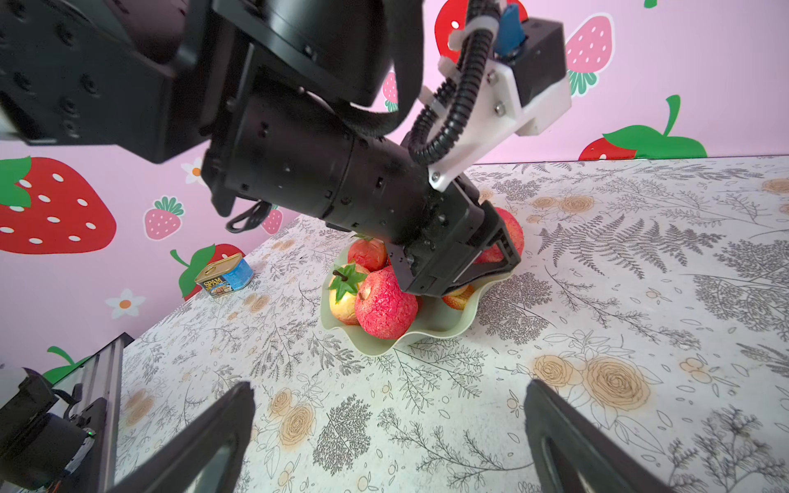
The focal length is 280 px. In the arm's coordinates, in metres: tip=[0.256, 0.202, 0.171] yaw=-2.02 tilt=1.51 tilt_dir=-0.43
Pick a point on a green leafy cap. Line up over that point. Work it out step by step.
Green leafy cap: at (346, 272)
Going straight down, the gripper lands: below the picture
Gap right in the picture ~ -0.068 m
Gap up in the picture ~ 0.176 m
Picture right, in the arm's axes = (cos(yaw), sin(yaw)) = (cos(-2.02), sin(-2.02)) = (-0.434, -0.901)
Picture up, in the arm's axes = (-sin(yaw), cos(yaw)) = (0.901, -0.434)
Move = gap right * picture right + gap up * picture up = -0.068 * (-0.434, -0.901) + 0.176 * (0.901, -0.434) = (0.188, -0.015) m
Goal = tip + move = (0.256, 0.202) + (0.188, -0.015) = (0.444, 0.187) m
Distance to move = sqrt(0.188**2 + (-0.015)**2) = 0.189 m
Lined up before the move (within 0.02 m)? 0.189 >= 0.02, so no
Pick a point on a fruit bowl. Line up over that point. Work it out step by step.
Fruit bowl: at (439, 322)
Going straight down, the gripper lands: below the picture
Gap right in the picture ~ 0.007 m
Gap up in the picture ~ 0.163 m
Picture right, in the arm's axes = (cos(yaw), sin(yaw)) = (cos(-2.02), sin(-2.02)) = (-0.434, -0.901)
Picture up, in the arm's axes = (-sin(yaw), cos(yaw)) = (0.901, -0.434)
Move = gap right * picture right + gap up * picture up = 0.007 * (-0.434, -0.901) + 0.163 * (0.901, -0.434) = (0.144, -0.077) m
Goal = tip + move = (0.256, 0.202) + (0.144, -0.077) = (0.400, 0.125) m
Distance to move = sqrt(0.144**2 + (-0.077)**2) = 0.163 m
Lined up before the move (within 0.02 m)? 0.163 >= 0.02, so no
